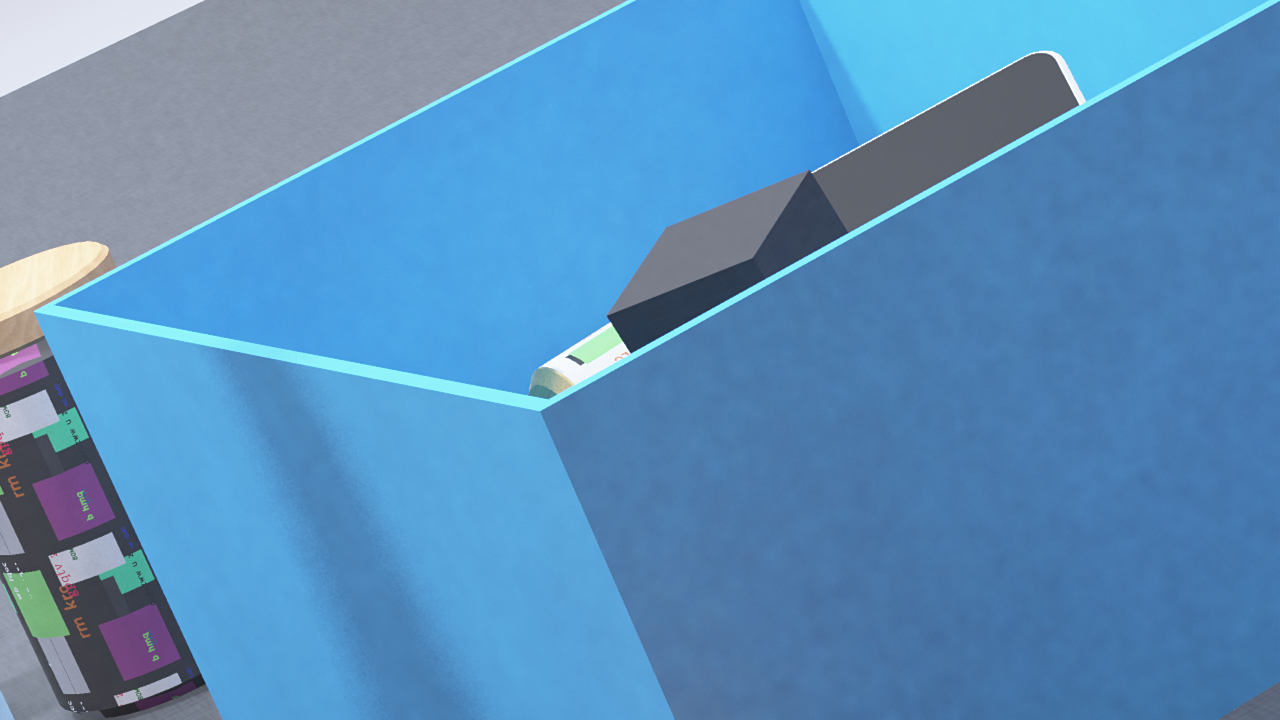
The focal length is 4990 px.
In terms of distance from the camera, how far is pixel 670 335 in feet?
4.221

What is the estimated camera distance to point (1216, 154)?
4.432 feet

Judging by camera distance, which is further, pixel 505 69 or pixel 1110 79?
pixel 505 69

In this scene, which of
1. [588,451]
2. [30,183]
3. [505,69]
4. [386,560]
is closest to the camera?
[588,451]

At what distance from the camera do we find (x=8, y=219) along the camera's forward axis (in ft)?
8.966

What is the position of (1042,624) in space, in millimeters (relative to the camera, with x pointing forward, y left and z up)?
(1338, -108, -71)

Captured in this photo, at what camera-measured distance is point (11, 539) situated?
1760mm

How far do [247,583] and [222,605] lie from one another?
3.9 cm

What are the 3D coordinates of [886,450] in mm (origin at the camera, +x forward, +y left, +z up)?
(1313, -65, -24)

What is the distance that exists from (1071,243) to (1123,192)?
0.021 m

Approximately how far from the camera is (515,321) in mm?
1698

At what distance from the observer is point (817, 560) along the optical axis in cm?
130.7

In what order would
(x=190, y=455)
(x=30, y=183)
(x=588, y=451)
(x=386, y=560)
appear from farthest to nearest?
(x=30, y=183) > (x=190, y=455) > (x=386, y=560) > (x=588, y=451)

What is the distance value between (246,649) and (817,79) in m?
0.301

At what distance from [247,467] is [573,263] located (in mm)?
229

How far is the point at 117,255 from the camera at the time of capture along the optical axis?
2527 mm

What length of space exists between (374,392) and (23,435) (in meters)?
0.393

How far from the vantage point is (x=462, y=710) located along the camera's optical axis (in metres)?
1.441

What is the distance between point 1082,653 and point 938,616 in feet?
0.151

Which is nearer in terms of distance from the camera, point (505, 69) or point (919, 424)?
point (919, 424)

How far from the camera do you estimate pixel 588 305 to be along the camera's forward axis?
1.709 meters

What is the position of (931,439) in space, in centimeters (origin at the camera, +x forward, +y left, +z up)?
(131.9, -7.7, -2.1)
